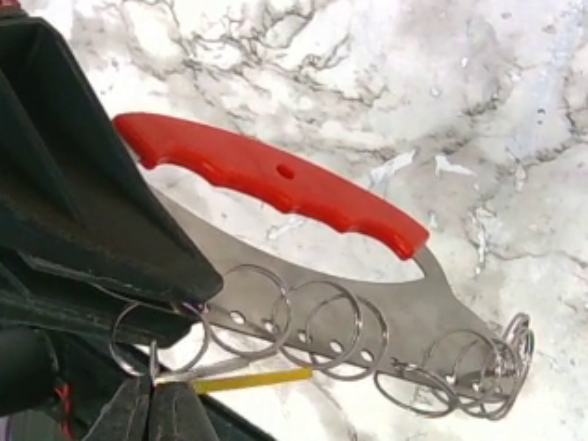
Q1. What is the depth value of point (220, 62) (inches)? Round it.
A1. 16 inches

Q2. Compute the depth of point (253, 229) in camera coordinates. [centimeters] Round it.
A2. 41 centimeters

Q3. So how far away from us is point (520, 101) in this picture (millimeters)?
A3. 325 millimeters

